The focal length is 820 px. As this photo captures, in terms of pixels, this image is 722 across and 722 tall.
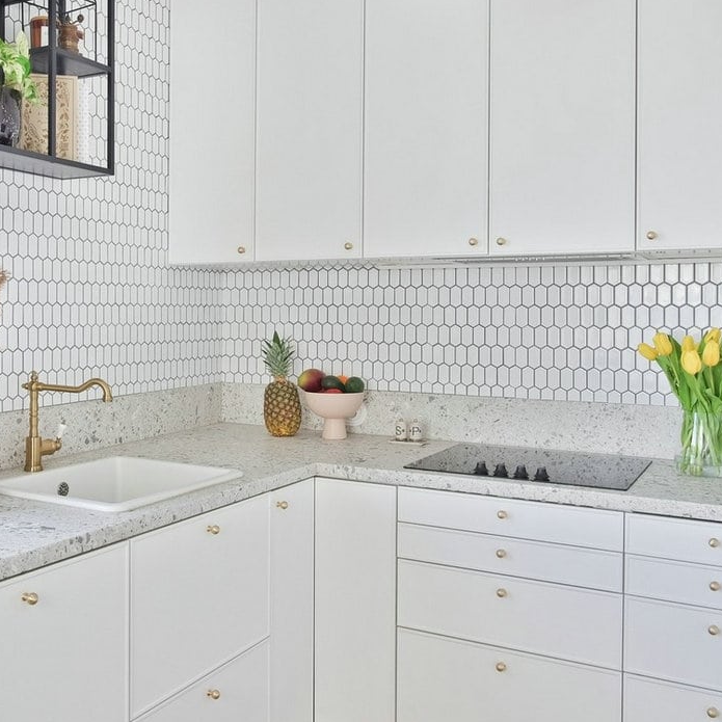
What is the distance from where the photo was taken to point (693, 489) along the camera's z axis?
2.18 m

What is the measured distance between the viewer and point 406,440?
2.89 m

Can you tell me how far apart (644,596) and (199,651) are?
1099mm

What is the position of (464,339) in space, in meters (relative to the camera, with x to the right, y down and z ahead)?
(0.36, -0.08, 2.89)

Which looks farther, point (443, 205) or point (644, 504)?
point (443, 205)

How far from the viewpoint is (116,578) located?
1.74 m

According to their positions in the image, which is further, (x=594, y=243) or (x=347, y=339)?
(x=347, y=339)

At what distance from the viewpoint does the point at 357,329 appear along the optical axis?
306cm

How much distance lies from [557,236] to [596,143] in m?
0.28

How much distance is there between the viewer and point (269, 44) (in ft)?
8.92

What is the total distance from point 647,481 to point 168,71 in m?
2.11

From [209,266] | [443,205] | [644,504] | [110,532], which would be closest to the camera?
[110,532]

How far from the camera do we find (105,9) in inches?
101

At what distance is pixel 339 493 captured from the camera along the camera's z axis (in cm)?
245

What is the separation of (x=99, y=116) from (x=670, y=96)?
1726 mm

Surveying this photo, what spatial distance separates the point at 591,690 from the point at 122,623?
120 centimetres

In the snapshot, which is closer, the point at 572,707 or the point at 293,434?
the point at 572,707

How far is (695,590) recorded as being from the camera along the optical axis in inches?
80.9

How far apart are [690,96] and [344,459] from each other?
1.40 m

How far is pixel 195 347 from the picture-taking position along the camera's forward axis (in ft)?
10.4

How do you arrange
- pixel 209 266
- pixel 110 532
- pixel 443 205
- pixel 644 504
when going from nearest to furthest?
pixel 110 532, pixel 644 504, pixel 443 205, pixel 209 266

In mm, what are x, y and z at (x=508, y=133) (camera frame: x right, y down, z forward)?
(431, -667, 2403)

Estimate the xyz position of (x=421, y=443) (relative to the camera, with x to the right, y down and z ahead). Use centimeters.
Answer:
(20, 28, 286)
